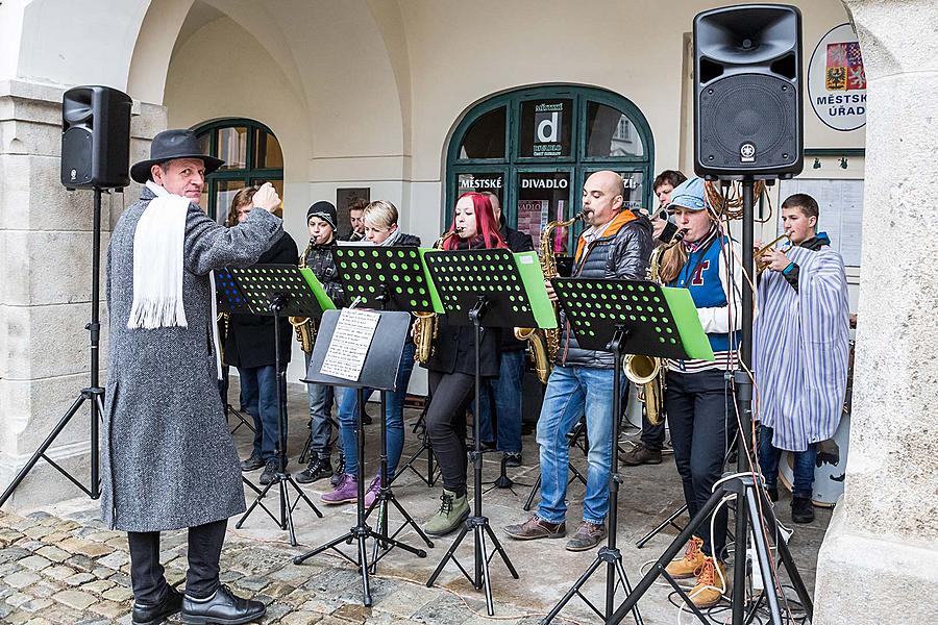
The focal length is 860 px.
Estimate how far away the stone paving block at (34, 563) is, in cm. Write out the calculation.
Edges: (17, 562), (52, 563)
Actual span ~ 16.6 cm
Span in pixels = sqrt((52 - 17)**2 + (563 - 562)**2) = 35 px
Depth = focal length * actual span / span in pixels = 860 * 16.6 / 35 = 407.9 cm
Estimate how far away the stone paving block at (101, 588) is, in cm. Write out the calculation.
Edges: (85, 590), (113, 581)
Actual span ~ 13.2 cm
Span in pixels = sqrt((113 - 85)**2 + (590 - 581)**2) = 29 px
Depth = focal length * actual span / span in pixels = 860 * 13.2 / 29 = 391.4 cm
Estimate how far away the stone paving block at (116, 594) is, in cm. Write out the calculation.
Edges: (101, 594), (131, 596)
Actual span ~ 13.3 cm
Span in pixels = sqrt((131 - 101)**2 + (596 - 594)**2) = 30 px
Depth = focal length * actual span / span in pixels = 860 * 13.3 / 30 = 381.3 cm
